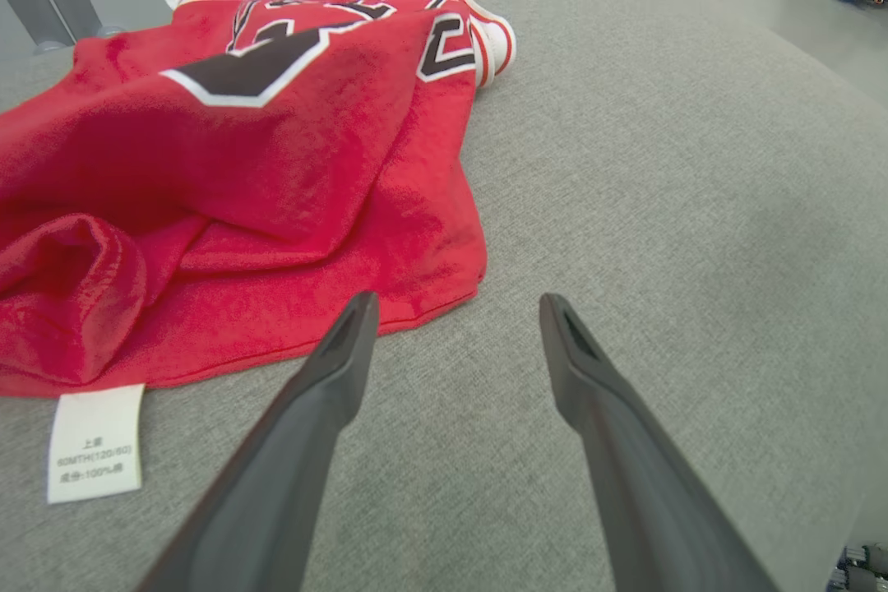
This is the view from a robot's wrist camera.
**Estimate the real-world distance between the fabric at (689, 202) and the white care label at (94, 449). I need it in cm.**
It's about 28.1 cm.

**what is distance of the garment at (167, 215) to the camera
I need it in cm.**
Looks like 13.6 cm.

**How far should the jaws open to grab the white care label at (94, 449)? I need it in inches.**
I'd put it at 1.0 in.

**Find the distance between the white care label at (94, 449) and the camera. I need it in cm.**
Somewhere near 11.6 cm.

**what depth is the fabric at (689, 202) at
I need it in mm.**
The fabric at (689, 202) sits about 224 mm away.

